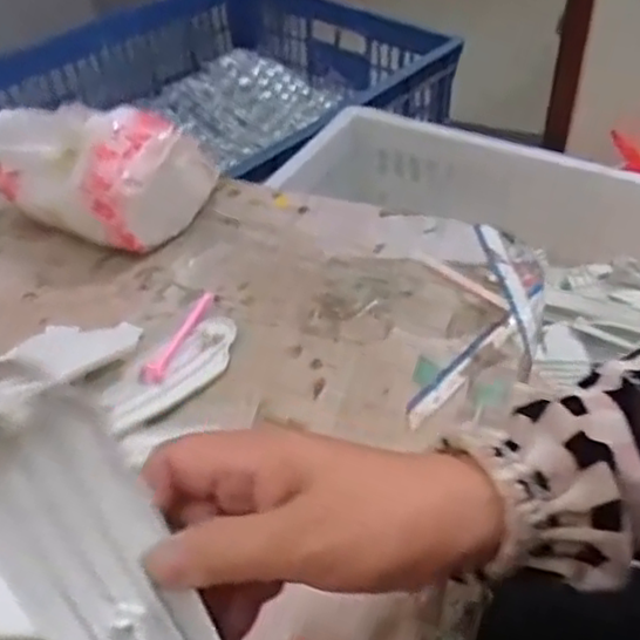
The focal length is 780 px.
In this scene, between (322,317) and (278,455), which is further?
(322,317)

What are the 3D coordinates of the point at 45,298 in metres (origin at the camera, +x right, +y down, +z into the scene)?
(-0.198, -0.015, 0.585)

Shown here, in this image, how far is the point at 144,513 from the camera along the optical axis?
281mm

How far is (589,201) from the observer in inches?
44.95

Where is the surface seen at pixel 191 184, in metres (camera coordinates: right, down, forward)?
(-0.096, -0.103, 0.605)

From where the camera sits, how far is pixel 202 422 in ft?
1.553

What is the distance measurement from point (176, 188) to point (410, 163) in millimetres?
758

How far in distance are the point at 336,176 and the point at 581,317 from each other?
501mm

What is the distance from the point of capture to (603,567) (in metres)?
0.304

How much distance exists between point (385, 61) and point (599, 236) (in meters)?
0.796

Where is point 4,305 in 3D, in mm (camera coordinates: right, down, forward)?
(-227, -10, 586)

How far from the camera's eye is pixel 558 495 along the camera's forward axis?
0.933 feet

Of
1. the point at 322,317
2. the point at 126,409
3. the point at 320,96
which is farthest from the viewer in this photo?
the point at 320,96

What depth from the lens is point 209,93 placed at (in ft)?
6.279

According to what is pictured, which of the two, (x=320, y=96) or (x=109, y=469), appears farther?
(x=320, y=96)

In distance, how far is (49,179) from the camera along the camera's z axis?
608 mm

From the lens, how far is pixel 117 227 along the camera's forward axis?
1.930ft

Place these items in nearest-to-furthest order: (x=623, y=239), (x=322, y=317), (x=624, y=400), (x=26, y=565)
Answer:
(x=26, y=565) < (x=624, y=400) < (x=322, y=317) < (x=623, y=239)

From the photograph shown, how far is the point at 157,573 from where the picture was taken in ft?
0.905

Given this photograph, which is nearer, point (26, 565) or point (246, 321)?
point (26, 565)

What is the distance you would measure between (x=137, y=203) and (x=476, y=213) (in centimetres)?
75.7

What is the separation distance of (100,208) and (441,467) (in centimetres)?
38.1

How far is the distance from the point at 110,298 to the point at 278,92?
143.3 centimetres
